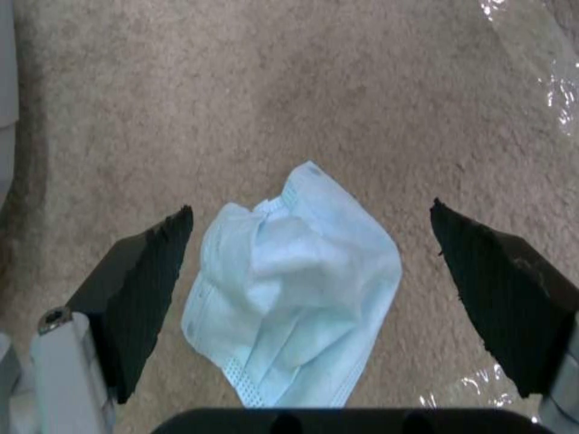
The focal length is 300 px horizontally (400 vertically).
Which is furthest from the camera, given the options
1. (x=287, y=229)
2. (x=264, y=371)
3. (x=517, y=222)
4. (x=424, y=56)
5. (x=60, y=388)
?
(x=424, y=56)

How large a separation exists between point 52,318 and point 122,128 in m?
0.17

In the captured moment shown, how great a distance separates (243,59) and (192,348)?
15.5 centimetres

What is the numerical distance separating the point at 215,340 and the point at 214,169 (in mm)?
83

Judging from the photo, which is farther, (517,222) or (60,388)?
(517,222)

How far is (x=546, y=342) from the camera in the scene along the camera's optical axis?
73 millimetres

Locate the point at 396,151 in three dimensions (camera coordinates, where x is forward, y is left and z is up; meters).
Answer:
(0.188, -0.068, 0.032)

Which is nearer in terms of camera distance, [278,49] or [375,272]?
[375,272]

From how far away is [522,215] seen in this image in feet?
0.56

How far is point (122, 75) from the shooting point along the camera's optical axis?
0.726 ft

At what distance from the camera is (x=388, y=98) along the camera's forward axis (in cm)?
20.1

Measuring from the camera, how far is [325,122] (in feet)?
0.65

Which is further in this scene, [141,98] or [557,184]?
[141,98]

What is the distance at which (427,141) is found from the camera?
0.19 metres

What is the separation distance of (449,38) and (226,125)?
0.553 ft

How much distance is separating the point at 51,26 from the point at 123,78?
0.279ft

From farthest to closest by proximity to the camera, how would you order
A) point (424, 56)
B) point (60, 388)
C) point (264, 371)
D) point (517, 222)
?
1. point (424, 56)
2. point (517, 222)
3. point (264, 371)
4. point (60, 388)

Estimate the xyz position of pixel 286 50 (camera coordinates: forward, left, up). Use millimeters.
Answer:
(218, 2, 94)

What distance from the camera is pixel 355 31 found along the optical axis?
22.0cm

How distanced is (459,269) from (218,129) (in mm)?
158

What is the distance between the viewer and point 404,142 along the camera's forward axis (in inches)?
7.49

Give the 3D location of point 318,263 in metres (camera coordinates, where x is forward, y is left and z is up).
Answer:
(0.121, -0.012, -0.014)

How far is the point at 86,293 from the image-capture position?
7.3cm
